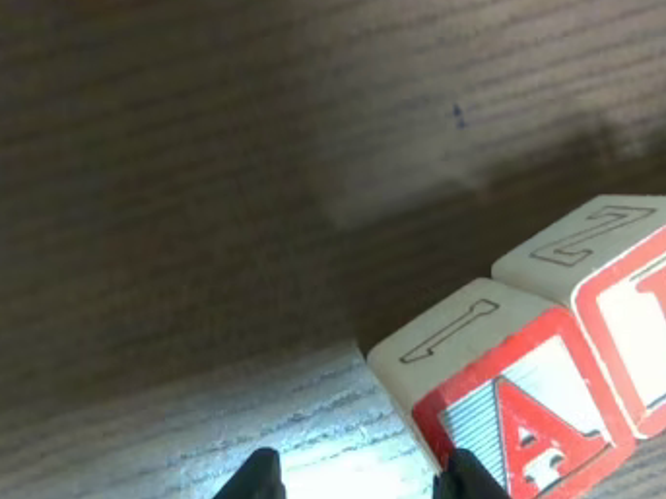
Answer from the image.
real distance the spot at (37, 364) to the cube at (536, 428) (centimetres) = 8.4
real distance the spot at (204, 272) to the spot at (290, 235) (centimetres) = 1.7
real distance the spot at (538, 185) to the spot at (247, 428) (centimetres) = 7.4
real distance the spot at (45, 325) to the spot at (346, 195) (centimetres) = 5.8
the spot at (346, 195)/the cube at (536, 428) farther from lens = spot at (346, 195)
